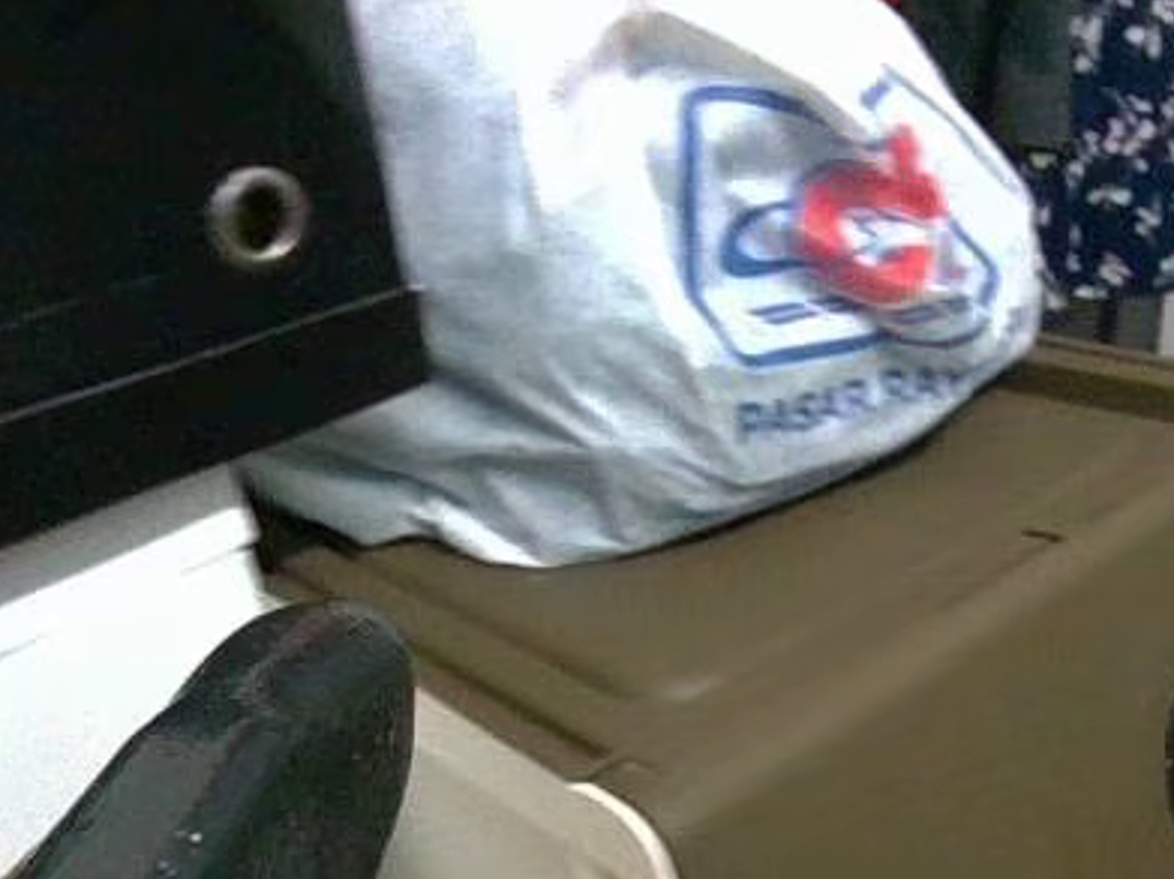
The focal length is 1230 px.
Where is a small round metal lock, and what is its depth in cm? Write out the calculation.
Location: (259, 208)
Edges: (205, 219), (307, 219)
Size in the image = 307 - 205 = 102 px
Actual size ≈ 2.6 cm
Distance = focal length · actual size / size in the image = 1230 · 2.6 / 102 = 31.4 cm
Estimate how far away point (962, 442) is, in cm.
49.8
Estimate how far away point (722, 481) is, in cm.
42.3
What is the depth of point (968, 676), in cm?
34.1
